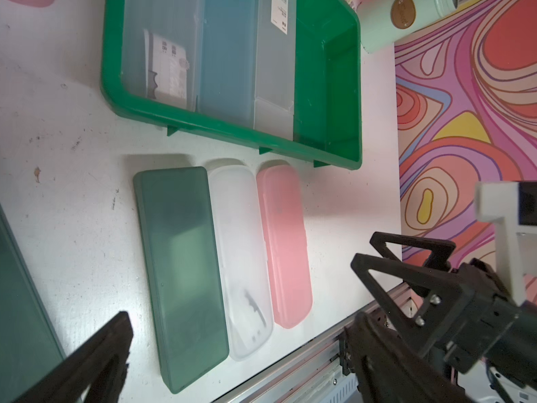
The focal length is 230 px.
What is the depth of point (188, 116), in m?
0.186
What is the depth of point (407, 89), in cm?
68.9
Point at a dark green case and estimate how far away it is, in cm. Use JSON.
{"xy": [172, 193], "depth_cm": 21.4}
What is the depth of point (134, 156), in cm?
21.6
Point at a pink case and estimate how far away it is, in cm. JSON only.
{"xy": [278, 180], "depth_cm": 31.7}
